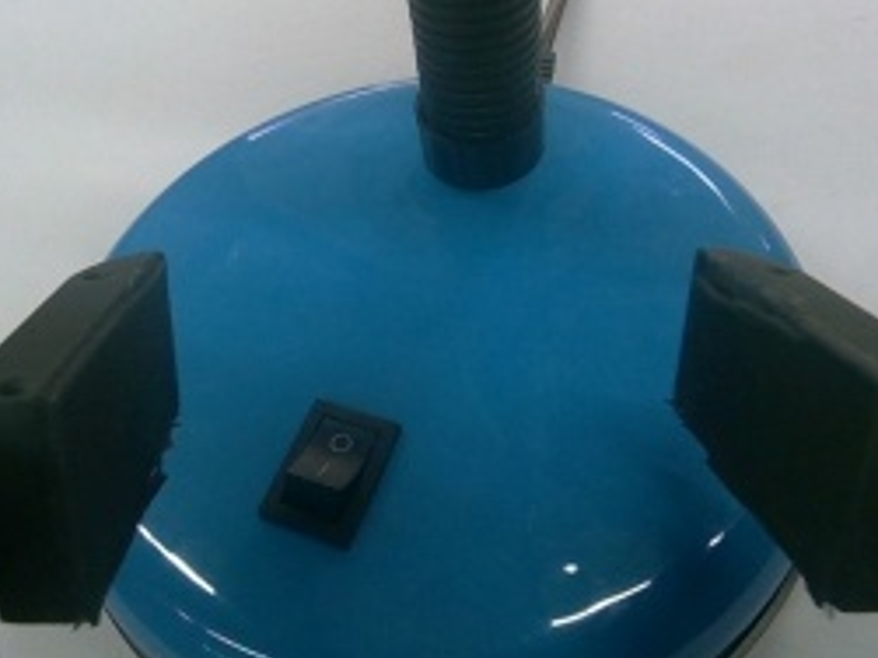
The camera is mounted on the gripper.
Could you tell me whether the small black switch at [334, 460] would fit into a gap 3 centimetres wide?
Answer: Yes
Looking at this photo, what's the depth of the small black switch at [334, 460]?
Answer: 11.6 centimetres
